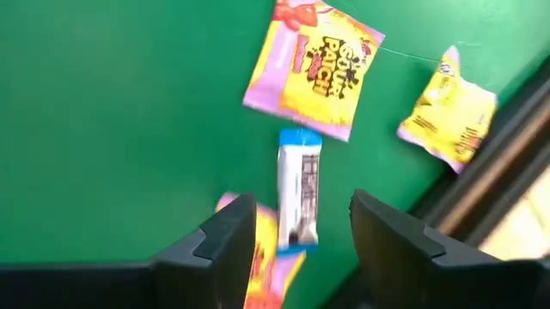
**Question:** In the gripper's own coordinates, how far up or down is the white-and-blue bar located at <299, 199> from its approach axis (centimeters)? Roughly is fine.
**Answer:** down: 5 cm

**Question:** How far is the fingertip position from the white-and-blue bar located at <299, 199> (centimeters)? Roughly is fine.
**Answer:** 9 cm

